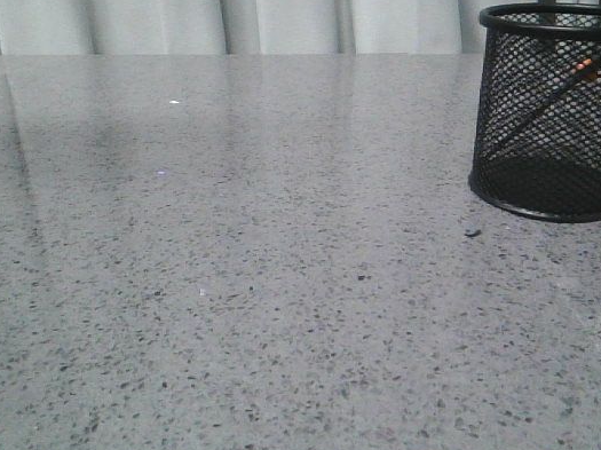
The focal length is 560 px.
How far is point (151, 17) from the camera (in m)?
0.697
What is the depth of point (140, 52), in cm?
70.6
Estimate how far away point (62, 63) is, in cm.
67.0
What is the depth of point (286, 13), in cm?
65.5
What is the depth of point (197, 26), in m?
0.658
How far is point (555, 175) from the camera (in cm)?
27.8
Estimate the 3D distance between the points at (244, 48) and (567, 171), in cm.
52.2
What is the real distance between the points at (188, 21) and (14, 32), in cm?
20.4
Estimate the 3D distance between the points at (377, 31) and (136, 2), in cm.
29.8
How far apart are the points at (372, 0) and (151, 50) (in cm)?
28.3
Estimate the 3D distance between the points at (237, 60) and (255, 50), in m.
0.028
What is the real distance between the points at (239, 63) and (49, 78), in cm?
22.8
